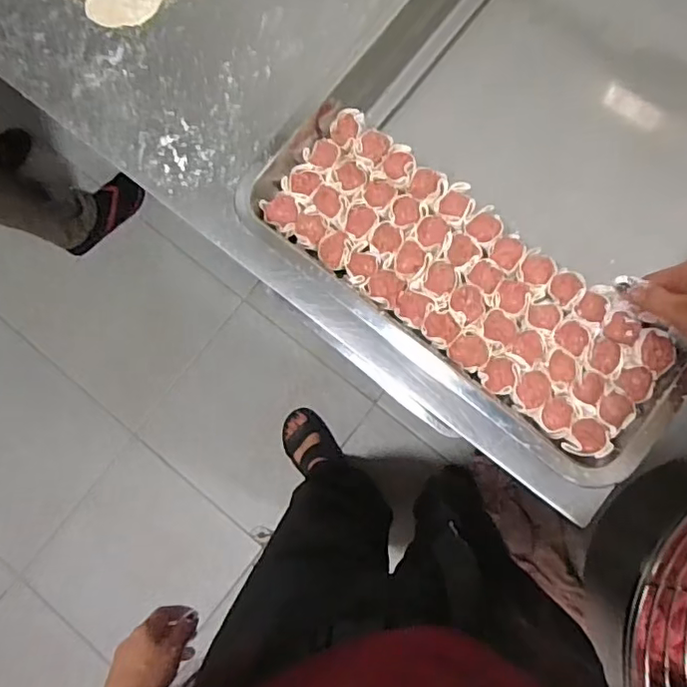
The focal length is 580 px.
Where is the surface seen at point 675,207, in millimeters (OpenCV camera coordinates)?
(301, -123, 483)

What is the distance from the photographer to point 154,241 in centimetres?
143.0

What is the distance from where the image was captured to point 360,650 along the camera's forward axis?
0.313m

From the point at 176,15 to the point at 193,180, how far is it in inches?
6.91

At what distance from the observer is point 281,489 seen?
1314 millimetres

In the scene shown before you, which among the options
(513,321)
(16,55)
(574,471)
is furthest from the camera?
(16,55)

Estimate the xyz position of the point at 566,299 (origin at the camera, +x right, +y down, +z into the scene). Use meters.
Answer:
(0.184, -0.037, 0.448)

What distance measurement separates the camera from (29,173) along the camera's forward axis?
1.361 meters

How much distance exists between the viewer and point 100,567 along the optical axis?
1.418m

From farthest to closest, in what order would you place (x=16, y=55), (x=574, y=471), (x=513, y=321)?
(x=16, y=55) > (x=513, y=321) > (x=574, y=471)

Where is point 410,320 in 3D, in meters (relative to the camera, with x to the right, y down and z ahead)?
(0.059, -0.020, 0.470)

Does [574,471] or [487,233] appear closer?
[574,471]

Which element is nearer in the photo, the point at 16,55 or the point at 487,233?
the point at 487,233

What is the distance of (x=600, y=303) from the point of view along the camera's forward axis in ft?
1.444

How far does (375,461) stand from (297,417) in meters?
0.202

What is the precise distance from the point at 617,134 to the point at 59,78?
0.548m

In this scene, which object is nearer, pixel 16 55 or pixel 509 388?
pixel 509 388

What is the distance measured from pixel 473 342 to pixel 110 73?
1.453 ft

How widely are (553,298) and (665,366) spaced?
9.9cm

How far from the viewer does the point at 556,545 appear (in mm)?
1124

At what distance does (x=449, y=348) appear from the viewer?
463 millimetres

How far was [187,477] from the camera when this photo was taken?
1386mm

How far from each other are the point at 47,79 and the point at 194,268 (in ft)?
2.656
